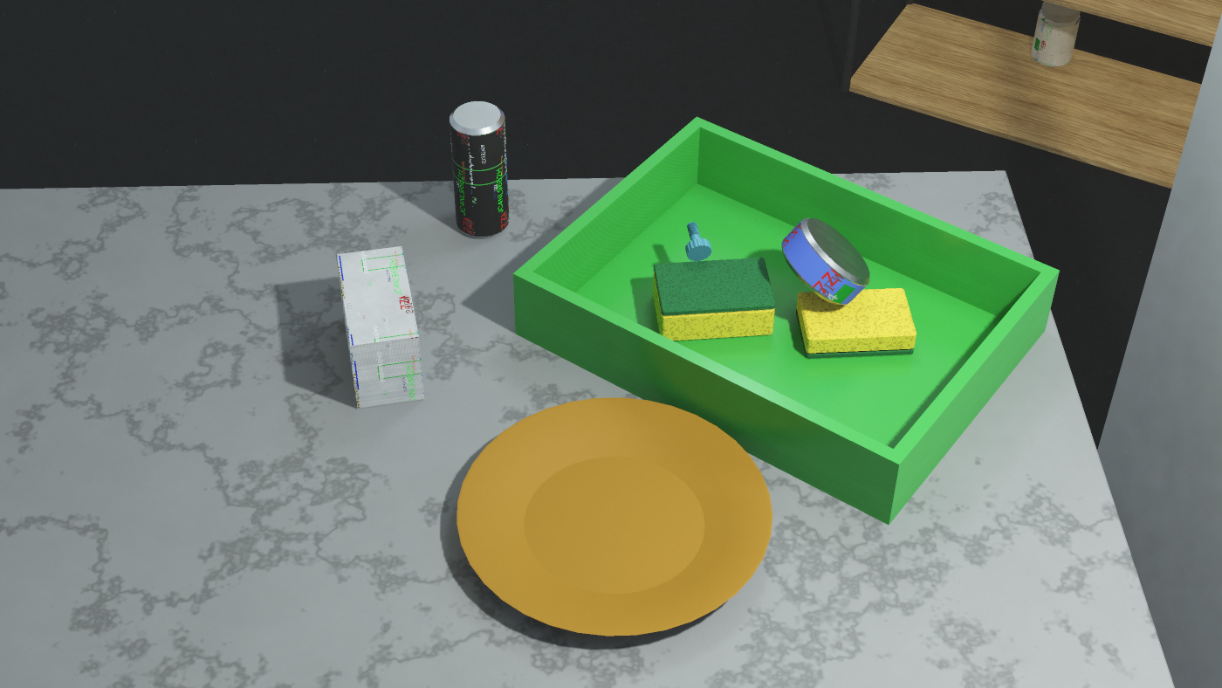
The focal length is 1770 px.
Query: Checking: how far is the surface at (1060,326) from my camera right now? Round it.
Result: Looks like 274 centimetres.
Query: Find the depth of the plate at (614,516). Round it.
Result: I'd estimate 150 centimetres.
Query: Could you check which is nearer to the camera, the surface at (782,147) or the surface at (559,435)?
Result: The surface at (559,435), it seems.
